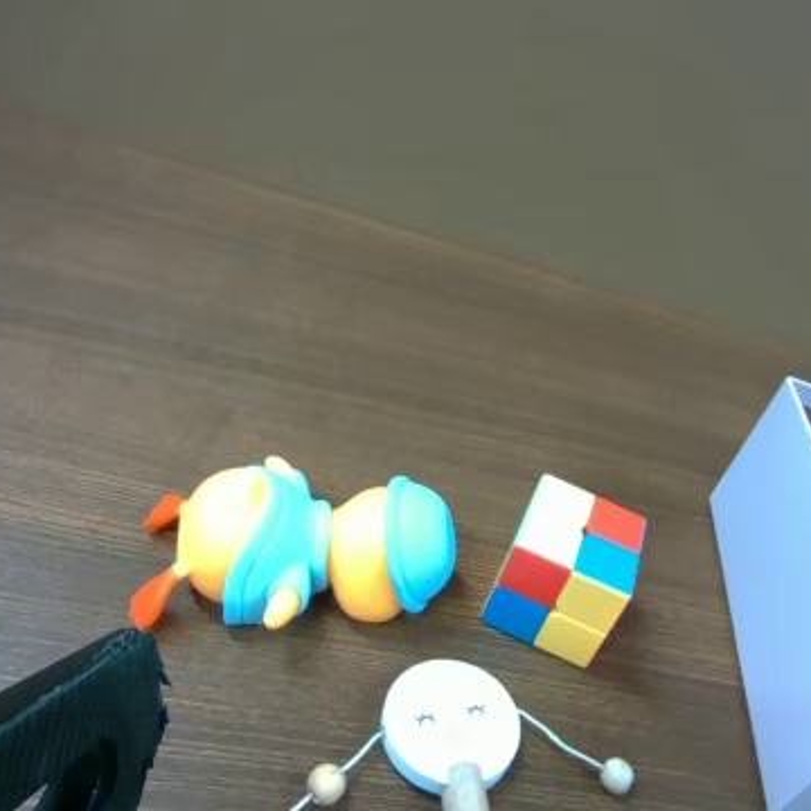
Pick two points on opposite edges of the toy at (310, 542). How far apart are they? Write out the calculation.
Actual size ≈ 9.9 cm
Edge pixels: (179, 542), (453, 542)
Apparent size = 453 - 179 = 274 px
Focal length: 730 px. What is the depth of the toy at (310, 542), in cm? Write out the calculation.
Depth = focal length * actual size / apparent size = 730 * 9.9 / 274 = 26.4 cm
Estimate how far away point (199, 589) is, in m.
0.264
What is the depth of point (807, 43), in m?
0.536
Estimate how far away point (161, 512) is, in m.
0.293
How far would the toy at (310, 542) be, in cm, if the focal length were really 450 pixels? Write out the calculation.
Depth = focal length * actual size / apparent size = 450 * 9.9 / 274 = 16.3 cm
